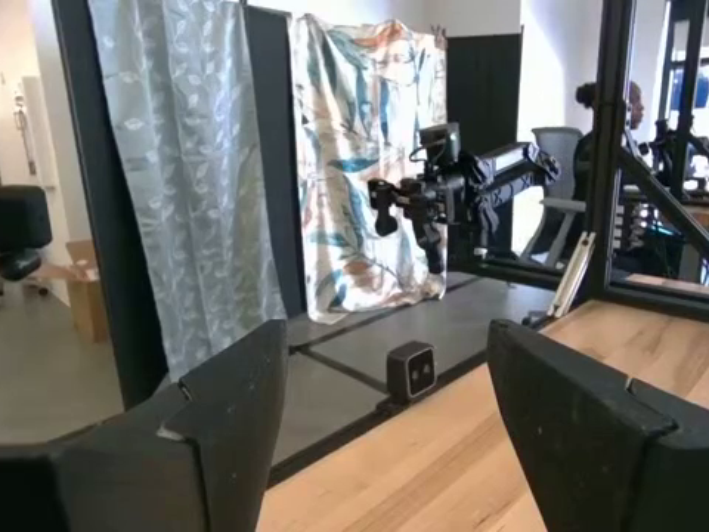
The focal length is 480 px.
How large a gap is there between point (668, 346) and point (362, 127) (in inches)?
108.77

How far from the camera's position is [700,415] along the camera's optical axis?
63 mm

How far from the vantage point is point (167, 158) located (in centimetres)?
200.6

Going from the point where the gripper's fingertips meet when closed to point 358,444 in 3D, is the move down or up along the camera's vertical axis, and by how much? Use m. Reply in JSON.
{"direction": "down", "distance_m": 0.139}

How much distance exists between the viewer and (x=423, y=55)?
3322 millimetres

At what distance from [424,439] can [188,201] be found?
2002mm

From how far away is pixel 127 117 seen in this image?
1.773 m

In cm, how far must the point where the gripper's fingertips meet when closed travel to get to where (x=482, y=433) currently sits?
35.9

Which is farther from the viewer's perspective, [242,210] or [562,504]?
[242,210]

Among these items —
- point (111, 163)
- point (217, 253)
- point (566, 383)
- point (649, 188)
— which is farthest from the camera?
point (217, 253)

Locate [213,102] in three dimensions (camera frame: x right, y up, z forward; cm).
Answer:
(-64.2, 74.3, 217.8)

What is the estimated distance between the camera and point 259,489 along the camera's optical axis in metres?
0.085

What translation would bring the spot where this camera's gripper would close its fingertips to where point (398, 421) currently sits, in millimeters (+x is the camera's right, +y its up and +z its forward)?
(31, -129, 345)

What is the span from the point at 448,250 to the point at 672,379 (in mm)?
528

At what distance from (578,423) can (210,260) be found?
2.418 m

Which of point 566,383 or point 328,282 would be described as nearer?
point 566,383

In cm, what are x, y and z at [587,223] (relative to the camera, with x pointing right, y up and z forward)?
(36.2, 6.6, 74.5)

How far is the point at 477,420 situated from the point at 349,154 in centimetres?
282.4

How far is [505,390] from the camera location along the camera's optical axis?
0.096 m

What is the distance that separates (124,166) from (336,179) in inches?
60.33

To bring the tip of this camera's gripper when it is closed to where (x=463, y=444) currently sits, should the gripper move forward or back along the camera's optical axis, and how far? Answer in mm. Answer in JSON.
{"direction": "forward", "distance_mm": 306}

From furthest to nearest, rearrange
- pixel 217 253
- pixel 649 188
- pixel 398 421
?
pixel 217 253
pixel 649 188
pixel 398 421

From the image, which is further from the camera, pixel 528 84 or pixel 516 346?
pixel 528 84

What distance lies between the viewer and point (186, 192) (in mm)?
2176

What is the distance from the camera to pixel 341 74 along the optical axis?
2.974 meters

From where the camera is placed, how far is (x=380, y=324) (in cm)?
313.2

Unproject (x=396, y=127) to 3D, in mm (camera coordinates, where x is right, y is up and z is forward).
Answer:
(289, 947, 3295)
